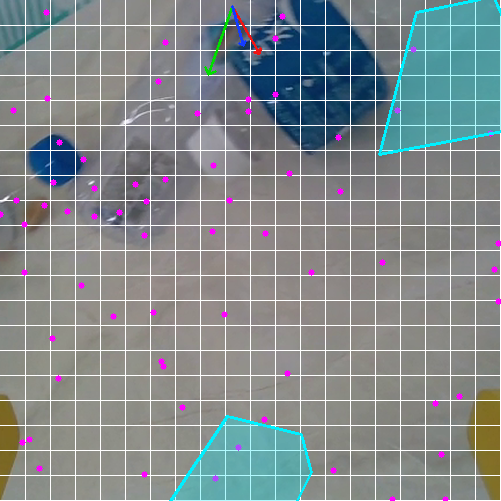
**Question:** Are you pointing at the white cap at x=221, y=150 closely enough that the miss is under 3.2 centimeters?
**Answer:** yes

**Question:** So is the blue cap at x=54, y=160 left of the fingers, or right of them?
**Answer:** left

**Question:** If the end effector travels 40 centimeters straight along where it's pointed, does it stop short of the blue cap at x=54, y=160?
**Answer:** no

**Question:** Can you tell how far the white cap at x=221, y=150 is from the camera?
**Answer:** around 21.5 centimeters

